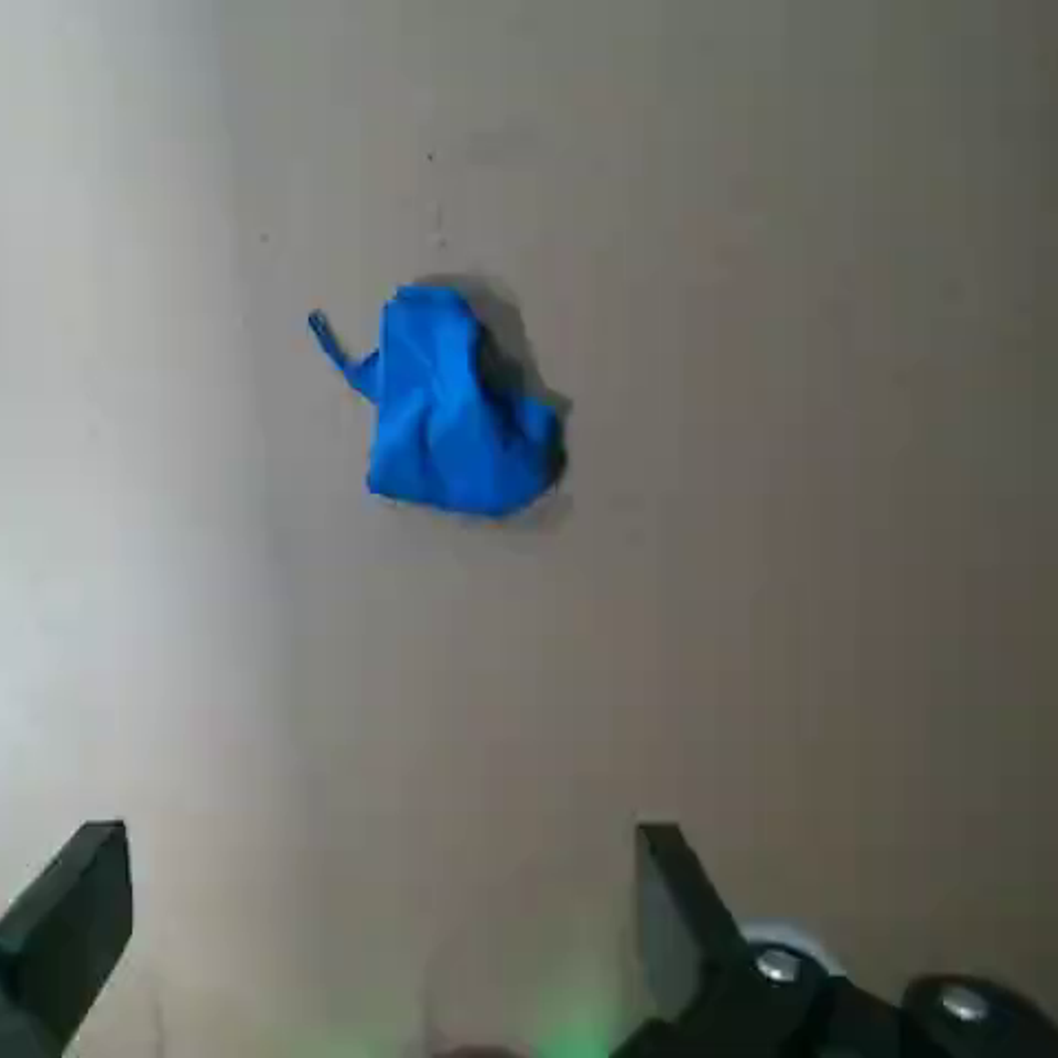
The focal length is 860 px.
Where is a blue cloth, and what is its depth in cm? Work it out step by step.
Pixel: (463, 446)
Endpoints: (404, 288), (485, 514)
Span in the image = √((485 - 404)² + (514 - 288)²) = 240 px
Physical span ≈ 15.5 cm
Depth = focal length · physical span / span in the image = 860 · 15.5 / 240 = 55.5 cm
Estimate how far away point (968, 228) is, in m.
0.558
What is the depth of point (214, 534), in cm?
60.0
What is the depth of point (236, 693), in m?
0.619
